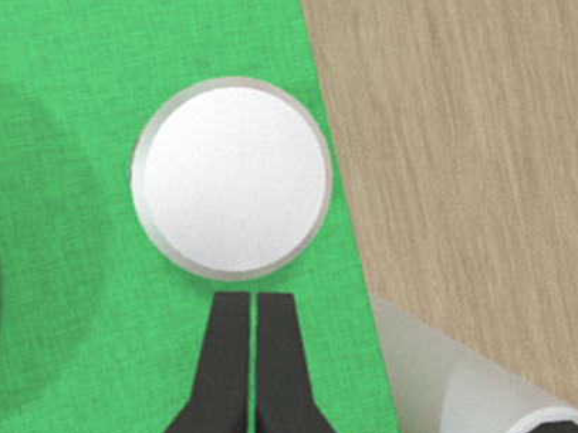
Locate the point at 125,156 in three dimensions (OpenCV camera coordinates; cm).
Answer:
(-8.5, -3.1, 27.6)

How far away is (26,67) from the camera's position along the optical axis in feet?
0.84

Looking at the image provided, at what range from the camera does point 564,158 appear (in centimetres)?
117.8

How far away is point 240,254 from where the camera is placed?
174 mm

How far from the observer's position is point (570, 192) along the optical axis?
1.19 metres

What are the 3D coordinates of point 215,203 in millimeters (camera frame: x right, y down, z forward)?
(-23, -4, 170)

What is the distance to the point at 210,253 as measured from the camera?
171 mm

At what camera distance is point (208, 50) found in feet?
0.93

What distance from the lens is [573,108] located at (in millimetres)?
1171

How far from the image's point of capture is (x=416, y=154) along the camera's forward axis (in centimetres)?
107.8

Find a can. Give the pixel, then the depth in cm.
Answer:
[230, 178], 17.1 cm
